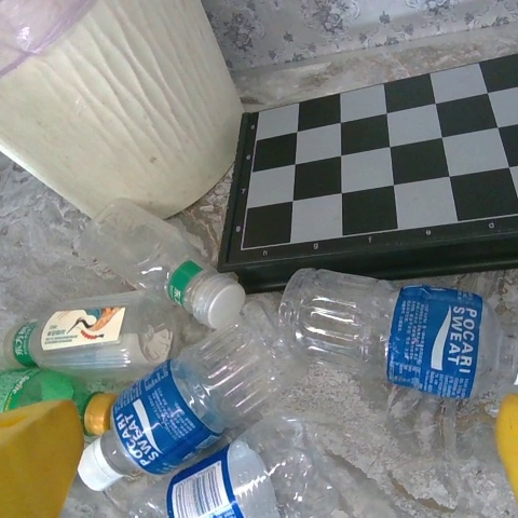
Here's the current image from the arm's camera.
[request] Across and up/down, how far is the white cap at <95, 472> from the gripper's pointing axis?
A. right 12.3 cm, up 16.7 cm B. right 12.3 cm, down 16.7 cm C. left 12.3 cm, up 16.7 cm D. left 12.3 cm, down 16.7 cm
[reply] D
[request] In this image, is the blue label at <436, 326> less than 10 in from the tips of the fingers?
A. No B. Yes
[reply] B
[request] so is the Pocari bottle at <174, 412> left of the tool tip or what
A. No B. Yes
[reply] B
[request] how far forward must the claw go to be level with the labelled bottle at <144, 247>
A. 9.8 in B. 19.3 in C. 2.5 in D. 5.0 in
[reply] A
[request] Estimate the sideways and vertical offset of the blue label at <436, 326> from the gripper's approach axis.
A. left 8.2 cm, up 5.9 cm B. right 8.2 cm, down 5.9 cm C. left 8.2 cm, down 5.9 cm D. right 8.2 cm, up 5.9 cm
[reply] B
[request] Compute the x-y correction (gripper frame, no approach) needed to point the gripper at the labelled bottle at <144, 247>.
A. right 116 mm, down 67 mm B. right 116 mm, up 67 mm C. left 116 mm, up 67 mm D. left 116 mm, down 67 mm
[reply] D
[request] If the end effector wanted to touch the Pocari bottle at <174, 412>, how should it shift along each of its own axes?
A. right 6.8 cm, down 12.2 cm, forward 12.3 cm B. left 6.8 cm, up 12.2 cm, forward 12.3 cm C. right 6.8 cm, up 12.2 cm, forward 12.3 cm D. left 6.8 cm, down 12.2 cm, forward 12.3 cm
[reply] D
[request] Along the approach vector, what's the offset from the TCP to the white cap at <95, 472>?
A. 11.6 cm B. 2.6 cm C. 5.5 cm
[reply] A
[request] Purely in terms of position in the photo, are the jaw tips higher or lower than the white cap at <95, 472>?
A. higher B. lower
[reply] A
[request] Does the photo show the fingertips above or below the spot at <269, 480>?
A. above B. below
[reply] A
